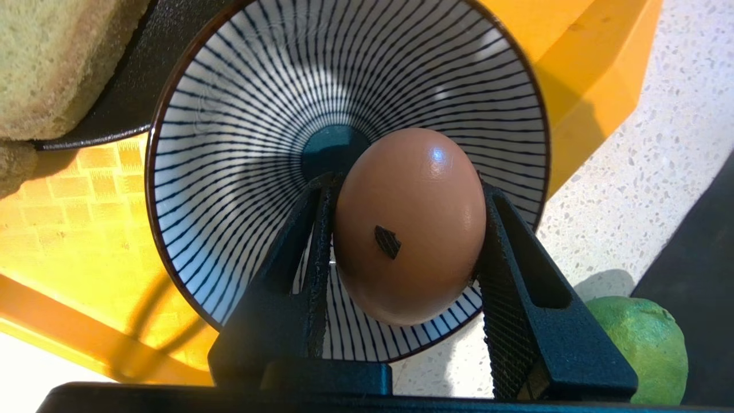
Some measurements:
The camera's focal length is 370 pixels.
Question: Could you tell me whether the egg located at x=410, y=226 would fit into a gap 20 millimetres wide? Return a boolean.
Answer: False

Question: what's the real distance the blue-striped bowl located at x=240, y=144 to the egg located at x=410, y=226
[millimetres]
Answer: 61 millimetres

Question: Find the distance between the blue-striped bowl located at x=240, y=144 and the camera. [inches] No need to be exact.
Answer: 5 inches

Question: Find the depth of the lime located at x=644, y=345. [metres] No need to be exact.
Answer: 0.18 metres

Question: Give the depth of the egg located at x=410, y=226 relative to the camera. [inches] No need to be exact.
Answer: 4 inches

